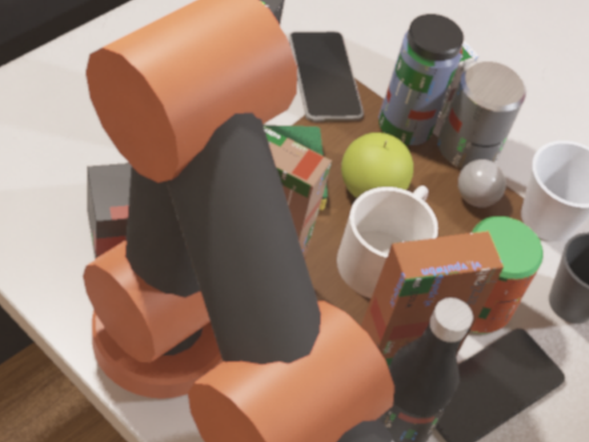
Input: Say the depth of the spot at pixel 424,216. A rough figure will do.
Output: The distance from the camera to the spot at pixel 424,216 is 1148 mm.
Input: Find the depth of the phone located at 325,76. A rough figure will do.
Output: The z-distance from the camera to the phone located at 325,76 is 1325 mm.
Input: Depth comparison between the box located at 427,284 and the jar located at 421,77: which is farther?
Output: In this photo, of the box located at 427,284 and the jar located at 421,77, the more distant one is the jar.
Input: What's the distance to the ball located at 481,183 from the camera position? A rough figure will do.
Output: Along the camera's viewing axis, the ball located at 481,183 is 1211 mm out.
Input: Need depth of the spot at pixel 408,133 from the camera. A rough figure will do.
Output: The spot at pixel 408,133 lies at roughly 1266 mm from the camera.
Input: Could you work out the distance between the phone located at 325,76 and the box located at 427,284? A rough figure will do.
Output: From the phone located at 325,76 to the box located at 427,284 it is 435 mm.
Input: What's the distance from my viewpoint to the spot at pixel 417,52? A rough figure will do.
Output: Seen from the camera, the spot at pixel 417,52 lies at a depth of 1179 mm.
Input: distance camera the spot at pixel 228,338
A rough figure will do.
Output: The spot at pixel 228,338 sits 781 mm from the camera.
